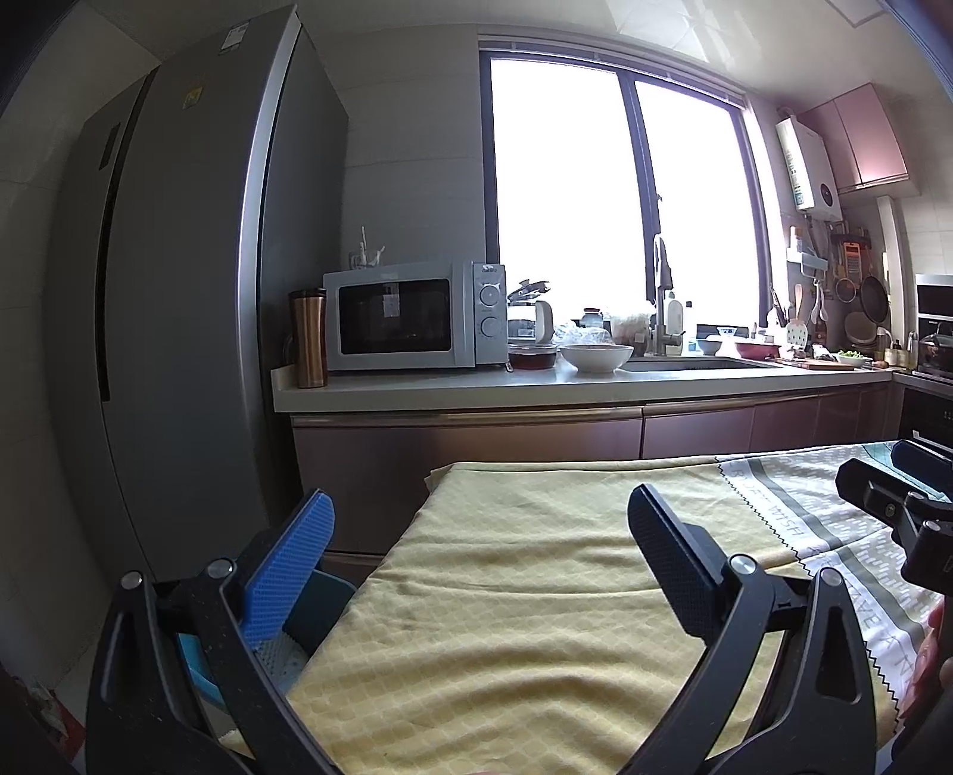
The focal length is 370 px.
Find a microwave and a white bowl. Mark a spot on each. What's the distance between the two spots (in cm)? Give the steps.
Microwave: at (432, 313), depth: about 82.2 cm
White bowl: at (594, 359), depth: about 81.0 cm
Offset across the image: about 38.4 cm
Depth offset = 82.2 - 81.0 = 1.2 cm
Total distance = sqrt(offset across the image^2 + depth offset^2) = sqrt(38.4^2 + 1.2^2) = 38.4 cm
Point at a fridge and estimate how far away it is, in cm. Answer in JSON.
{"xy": [200, 200], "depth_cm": 49.3}
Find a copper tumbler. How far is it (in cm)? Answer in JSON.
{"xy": [305, 302], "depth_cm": 66.7}
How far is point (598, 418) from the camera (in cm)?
69.2
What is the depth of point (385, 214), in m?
1.131
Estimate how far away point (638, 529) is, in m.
0.098
